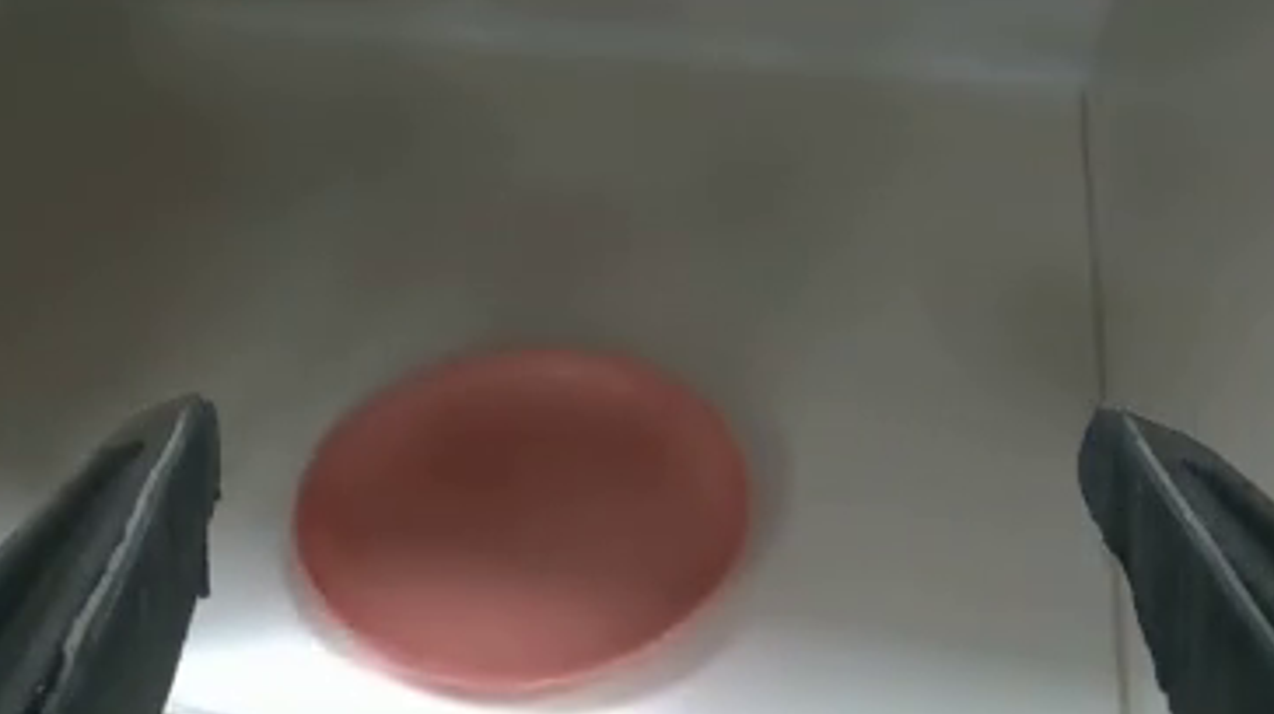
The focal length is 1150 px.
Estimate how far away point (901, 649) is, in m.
0.400
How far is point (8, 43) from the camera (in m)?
0.774
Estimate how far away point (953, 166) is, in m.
0.620
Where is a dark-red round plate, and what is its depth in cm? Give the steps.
Location: (519, 516)
Edge pixels: (292, 526), (750, 526)
Apparent span = 750 - 292 = 458 px
Real span: about 17.3 cm
Distance from the camera = focal length * real span / apparent span = 1150 * 17.3 / 458 = 43.4 cm
